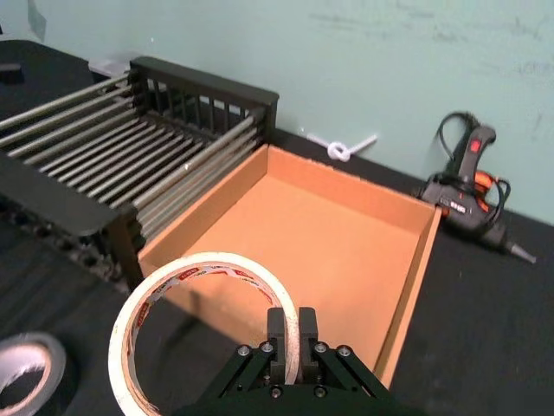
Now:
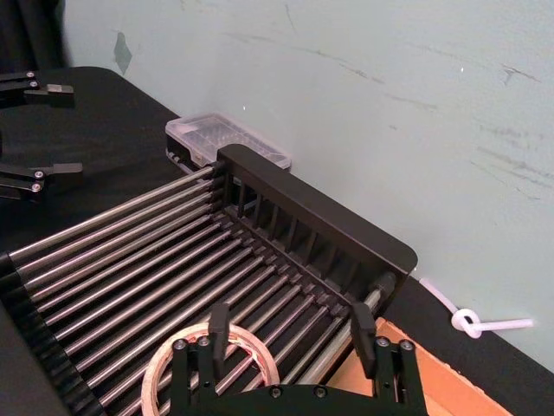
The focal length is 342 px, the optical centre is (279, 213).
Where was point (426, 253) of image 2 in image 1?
[304, 112]
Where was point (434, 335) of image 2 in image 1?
hidden
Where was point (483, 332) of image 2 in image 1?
[350, 156]
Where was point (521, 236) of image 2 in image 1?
[350, 72]
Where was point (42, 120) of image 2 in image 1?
out of view
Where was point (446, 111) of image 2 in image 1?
out of view
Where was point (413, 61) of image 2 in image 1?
out of view
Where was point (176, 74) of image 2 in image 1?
[89, 26]
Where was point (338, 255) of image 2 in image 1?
[231, 114]
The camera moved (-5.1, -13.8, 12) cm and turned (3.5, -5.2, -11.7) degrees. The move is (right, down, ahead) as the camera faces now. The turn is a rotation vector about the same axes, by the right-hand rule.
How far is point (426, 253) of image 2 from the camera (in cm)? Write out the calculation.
Same point in image 1: (304, 112)
Lens distortion: small
Without the rotation = (304, 112) rotated by (-3.5, 5.2, 11.7) degrees = (353, 143)
Parallax in y = 143 − 253 = -110 px
Pixels from centre = 143 − 213 = -70 px
Depth = (focal length × move down − pixels from centre × move ahead) ÷ parallax = (342 × (-13.8) − (-70) × 12) ÷ (-110) = (-4719.6 − (-840)) ÷ (-110) = -3879.6 ÷ (-110) = 35.3 cm
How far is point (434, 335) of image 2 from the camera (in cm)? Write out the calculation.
Same point in image 1: hidden, so can't triangulate
Estimated depth ≈ 31.8 cm
